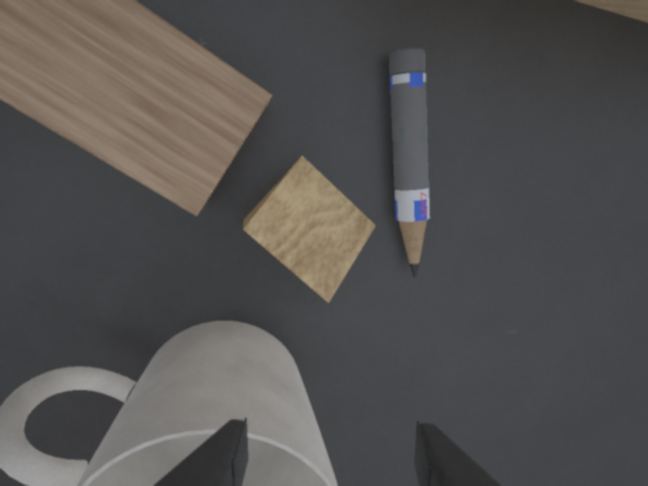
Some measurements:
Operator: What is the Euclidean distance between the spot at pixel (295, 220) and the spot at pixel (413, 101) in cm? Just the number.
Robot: 7.9
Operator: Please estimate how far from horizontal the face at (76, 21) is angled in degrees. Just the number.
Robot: 0
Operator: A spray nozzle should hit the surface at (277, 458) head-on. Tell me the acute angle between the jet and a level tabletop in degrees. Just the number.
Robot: 4
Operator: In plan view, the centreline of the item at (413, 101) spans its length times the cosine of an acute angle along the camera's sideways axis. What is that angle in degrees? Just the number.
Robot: 86
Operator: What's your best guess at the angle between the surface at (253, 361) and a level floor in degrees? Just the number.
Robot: 87
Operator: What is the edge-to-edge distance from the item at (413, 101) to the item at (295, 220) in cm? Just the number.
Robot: 1.1
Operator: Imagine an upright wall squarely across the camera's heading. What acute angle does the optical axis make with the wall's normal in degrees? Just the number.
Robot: 75
